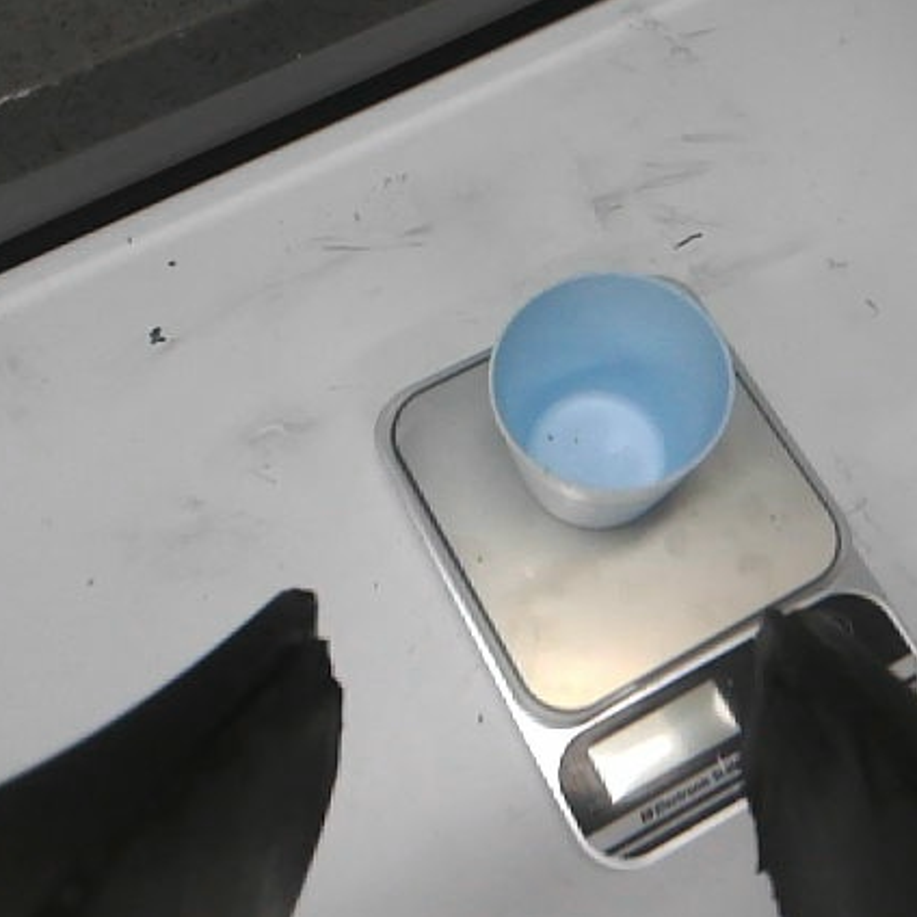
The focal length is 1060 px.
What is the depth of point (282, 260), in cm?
47.4
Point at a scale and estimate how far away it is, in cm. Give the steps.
Pixel: (615, 632)
Endpoints: (484, 651), (806, 469)
Span in pixels = √((806 - 484)² + (651 - 469)²) = 370 px
Physical span ≈ 13.9 cm
Depth = focal length × physical span / span in pixels = 1060 × 13.9 / 370 = 39.8 cm
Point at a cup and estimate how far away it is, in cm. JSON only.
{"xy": [610, 373], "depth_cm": 38.1}
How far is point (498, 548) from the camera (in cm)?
39.1
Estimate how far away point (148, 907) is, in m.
0.074
